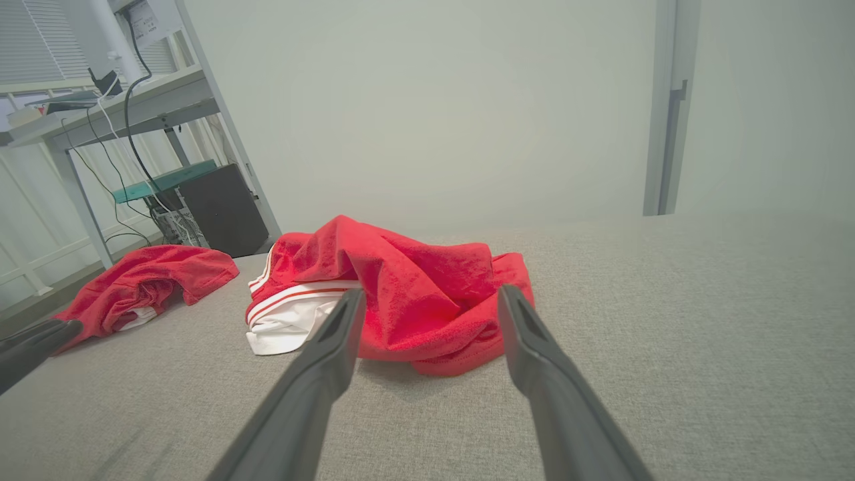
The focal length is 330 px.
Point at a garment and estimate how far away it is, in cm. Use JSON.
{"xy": [431, 284], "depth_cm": 25.1}
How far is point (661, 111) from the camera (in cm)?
60.0
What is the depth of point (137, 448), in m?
0.261
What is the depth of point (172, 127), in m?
1.534
